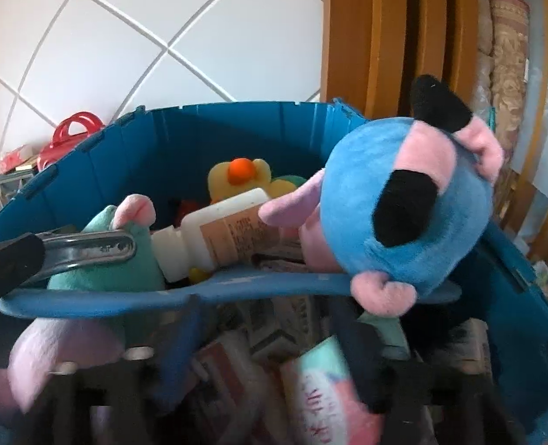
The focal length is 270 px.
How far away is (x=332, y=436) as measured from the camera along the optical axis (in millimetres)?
97

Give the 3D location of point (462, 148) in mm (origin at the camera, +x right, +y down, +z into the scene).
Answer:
(89, -35, 102)

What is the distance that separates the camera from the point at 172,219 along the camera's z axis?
22.55 inches

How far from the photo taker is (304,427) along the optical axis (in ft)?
0.372

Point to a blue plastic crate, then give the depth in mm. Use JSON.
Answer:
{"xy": [203, 131], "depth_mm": 518}

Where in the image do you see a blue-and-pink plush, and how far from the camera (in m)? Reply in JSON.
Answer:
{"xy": [400, 210], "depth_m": 0.082}

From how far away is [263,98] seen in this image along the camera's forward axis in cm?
74.3

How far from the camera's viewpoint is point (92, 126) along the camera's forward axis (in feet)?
1.918

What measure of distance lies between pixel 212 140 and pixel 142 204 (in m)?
0.400

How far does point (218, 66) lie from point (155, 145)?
1.124ft

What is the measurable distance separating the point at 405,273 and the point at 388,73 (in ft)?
2.248

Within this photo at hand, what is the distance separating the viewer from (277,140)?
0.534m

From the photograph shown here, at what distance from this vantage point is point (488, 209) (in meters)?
0.103

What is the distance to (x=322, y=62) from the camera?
63.8 cm

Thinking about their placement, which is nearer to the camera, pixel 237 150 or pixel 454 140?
pixel 454 140

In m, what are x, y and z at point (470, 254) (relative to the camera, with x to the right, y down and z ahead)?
(0.131, 0.021, 0.146)

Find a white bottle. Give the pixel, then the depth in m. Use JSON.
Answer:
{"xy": [225, 228], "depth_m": 0.204}

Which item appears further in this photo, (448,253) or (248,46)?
(248,46)

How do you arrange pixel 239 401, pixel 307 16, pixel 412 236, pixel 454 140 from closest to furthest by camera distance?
pixel 412 236, pixel 454 140, pixel 239 401, pixel 307 16

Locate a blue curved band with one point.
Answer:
(194, 289)

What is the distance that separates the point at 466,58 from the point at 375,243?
0.870 meters
